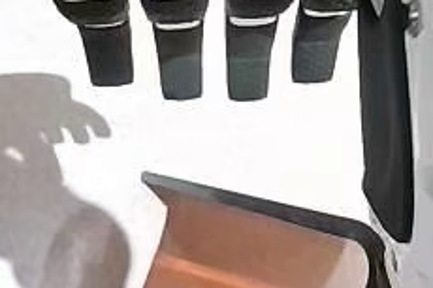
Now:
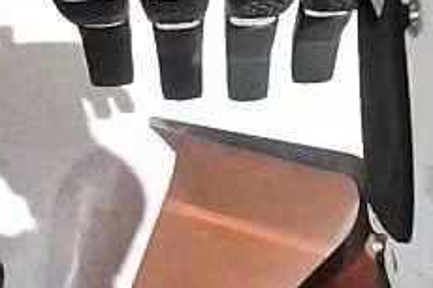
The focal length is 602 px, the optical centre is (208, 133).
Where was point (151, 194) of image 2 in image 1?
[142, 249]
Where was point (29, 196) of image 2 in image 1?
[14, 256]
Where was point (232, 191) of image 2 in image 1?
[221, 245]
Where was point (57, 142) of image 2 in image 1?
[49, 197]
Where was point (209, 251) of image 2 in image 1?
out of view
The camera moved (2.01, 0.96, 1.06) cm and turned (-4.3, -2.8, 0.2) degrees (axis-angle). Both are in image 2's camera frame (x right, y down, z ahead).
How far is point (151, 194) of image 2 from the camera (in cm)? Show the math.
Same point in image 1: (142, 249)
Lens distortion: small
With the camera's turn undone = (142, 249) rotated by (4.3, 2.8, -0.2) degrees = (173, 203)
Disparity in x = 173 - 151 = 22 px
Pixels from centre = 173 - 208 = -35 px
Depth = (focal length * move right - pixels from centre * move ahead) / disparity = (602 * 2.01 - (-35) * 1.06) / 22 = (1210.02 - (-37.1)) / 22 = 1247.12 / 22 = 56.7 cm
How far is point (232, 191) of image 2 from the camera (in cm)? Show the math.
Same point in image 1: (221, 245)
Lens distortion: small
With the camera's turn undone = (221, 245) rotated by (4.3, 2.8, -0.2) degrees = (251, 199)
Disparity in x = 251 - 232 = 19 px
Pixels from centre = 251 - 208 = 43 px
Depth = (focal length * move right - pixels from centre * move ahead) / disparity = (602 * 2.01 - 43 * 1.06) / 19 = (1210.02 - 45.58) / 19 = 1164.44 / 19 = 61.3 cm
